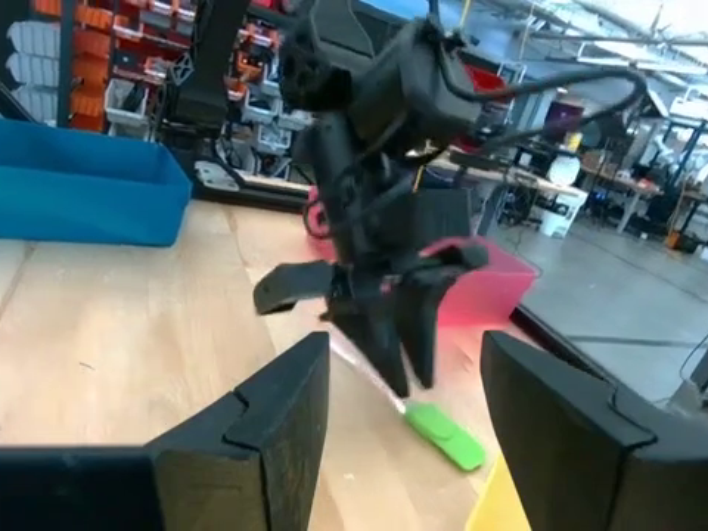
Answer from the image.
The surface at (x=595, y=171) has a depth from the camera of 5.16 m.
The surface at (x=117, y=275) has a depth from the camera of 0.42 m.
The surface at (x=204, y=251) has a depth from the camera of 0.52 m.
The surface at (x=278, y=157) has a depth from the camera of 2.32 m.
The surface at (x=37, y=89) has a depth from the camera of 2.44 m.
